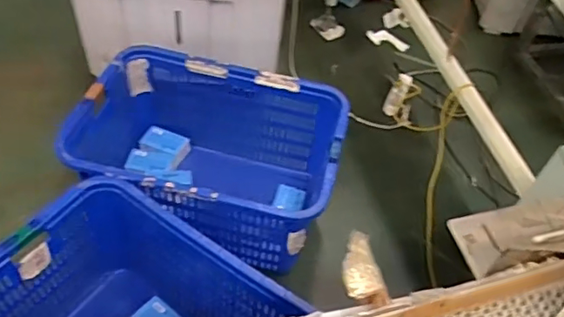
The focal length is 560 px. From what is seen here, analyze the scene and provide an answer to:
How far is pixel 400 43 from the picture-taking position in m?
2.363

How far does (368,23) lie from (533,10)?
2.190 feet

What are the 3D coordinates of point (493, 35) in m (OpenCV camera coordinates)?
(0.938, -0.545, 2.463)

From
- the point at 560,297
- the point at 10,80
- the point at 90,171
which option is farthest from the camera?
the point at 10,80

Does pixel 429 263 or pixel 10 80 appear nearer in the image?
pixel 429 263

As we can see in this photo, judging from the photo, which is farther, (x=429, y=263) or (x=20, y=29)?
(x=20, y=29)

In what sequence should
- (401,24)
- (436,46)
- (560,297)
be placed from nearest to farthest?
(560,297) < (436,46) < (401,24)

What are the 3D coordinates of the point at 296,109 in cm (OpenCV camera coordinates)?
(4.3, -14.9, 168.1)

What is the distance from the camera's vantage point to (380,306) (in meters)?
0.675

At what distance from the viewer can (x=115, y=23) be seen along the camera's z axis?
1.720m

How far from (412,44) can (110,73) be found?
50.08 inches

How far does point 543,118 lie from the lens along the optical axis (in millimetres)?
2238

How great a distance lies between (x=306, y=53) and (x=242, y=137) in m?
0.713

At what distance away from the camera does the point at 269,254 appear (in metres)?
1.489

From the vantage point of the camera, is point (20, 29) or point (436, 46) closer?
point (436, 46)

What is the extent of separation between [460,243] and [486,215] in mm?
62

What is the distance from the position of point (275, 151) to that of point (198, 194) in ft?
1.609

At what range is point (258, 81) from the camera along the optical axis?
1.655 meters

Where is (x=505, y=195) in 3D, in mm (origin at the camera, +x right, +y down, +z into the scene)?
(719, 119, 1791)

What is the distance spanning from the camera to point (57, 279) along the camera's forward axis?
135.8 centimetres

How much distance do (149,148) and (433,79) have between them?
1116 mm

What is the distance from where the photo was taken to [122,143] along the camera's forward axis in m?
1.668

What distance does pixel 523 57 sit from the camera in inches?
88.50
